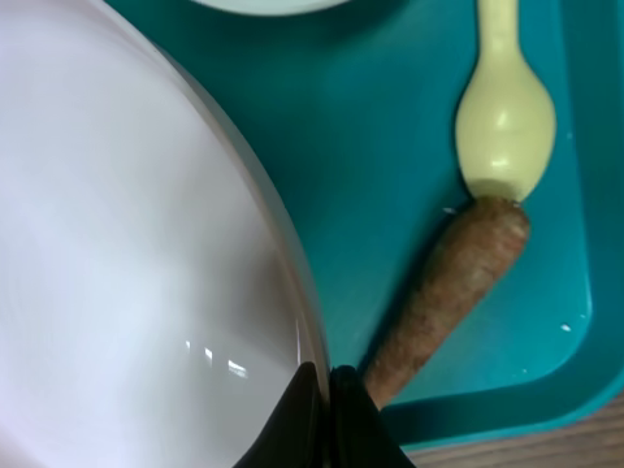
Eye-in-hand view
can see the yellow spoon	YES
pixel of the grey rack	not in this picture
